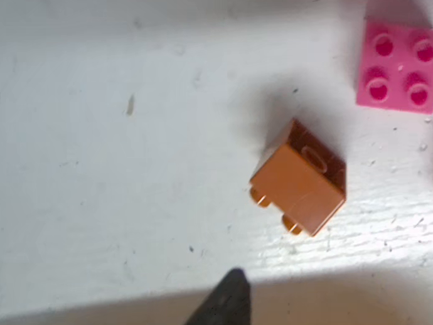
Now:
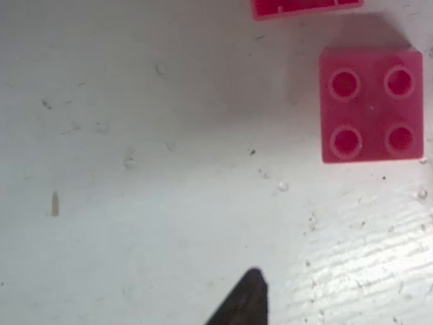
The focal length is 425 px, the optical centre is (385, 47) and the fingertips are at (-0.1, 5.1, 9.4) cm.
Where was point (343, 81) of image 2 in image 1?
[382, 44]
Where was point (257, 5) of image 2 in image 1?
out of view
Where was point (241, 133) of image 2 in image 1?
[290, 72]
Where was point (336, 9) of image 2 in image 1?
out of view
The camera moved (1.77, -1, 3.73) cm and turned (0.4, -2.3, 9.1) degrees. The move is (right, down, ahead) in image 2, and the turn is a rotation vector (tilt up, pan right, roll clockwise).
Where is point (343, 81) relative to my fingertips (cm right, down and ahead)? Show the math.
In image 1: (382, 44)
Lens distortion: small
Without the rotation = (382, 44) rotated by (-0.4, 2.3, -9.1) degrees = (399, 46)
Shift in x = 399 - 343 = 56 px
Pixels from centre = 399 - 385 = 14 px
Depth = (focal length * move right - pixels from centre * move ahead) / shift = (425 * 1.77 - 14 * 3.73) / 56 = (752.25 - 52.22) / 56 = 700.03 / 56 = 12.5 cm
Right of the camera = (x - centre x) * depth / focal length = (343 - 385) * 12.5 / 425 = -1.2 cm
Down from the camera = (y - centre y) * depth / focal length = (81 - 47) * 12.5 / 425 = 1.0 cm
From the fingertips = (right, down, depth) - fingertips = (-1.2, 1.0, 12.5) - (-0.1, 5.1, 9.4) = (-1.1, -4.1, 3.1) cm
Between the fingers? no
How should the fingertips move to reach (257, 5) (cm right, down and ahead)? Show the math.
In image 1: out of view, so can't triangulate
Depth by eye ~ 12.0 cm
Right of the camera = (x - centre x) * depth / focal length = (257 - 385) * 12.0 / 425 = -3.6 cm
Down from the camera = (y - centre y) * depth / focal length = (5 - 47) * 12.0 / 425 = -1.2 cm
From the fingertips = (right, down, depth) - fingertips = (-3.6, -1.2, 12.0) - (-0.1, 5.1, 9.4) = (-3.5, -6.3, 2.6) cm
Between the fingers? no
